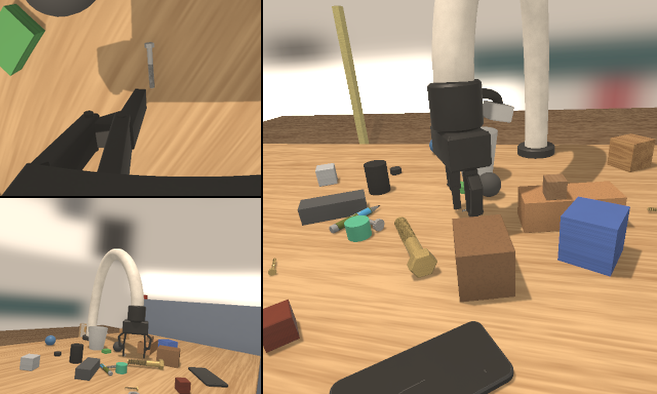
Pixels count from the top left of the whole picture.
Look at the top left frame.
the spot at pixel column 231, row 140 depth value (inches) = 6.5
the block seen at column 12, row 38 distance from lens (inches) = 5.8
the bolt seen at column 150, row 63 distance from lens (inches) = 5.9
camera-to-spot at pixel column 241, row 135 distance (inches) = 6.4
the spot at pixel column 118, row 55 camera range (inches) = 6.1
